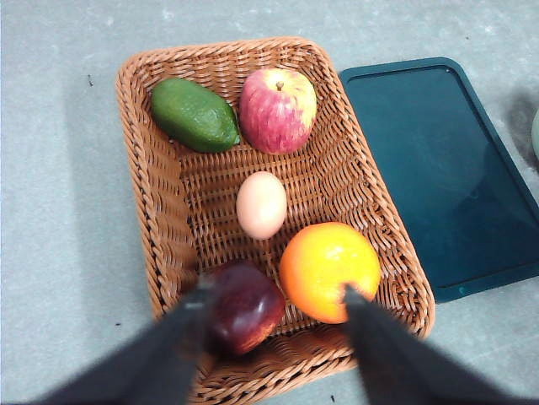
<question>If a strip of tape covers one side edge of the picture far enough to hide the red-yellow apple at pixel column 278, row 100 but not the green avocado-like fruit at pixel column 194, row 116, which edge is it on: left or right?
a) left b) right</question>
<answer>b</answer>
<question>If this picture were rotated 180 degrees, would the orange at pixel column 328, row 256 end up to the right or left of the green avocado-like fruit at pixel column 194, row 116?
a) left b) right</question>
<answer>a</answer>
<question>To centre the basket at pixel column 186, row 189 in the frame, would a left or right pan of the camera help?
a) right b) left</question>
<answer>b</answer>
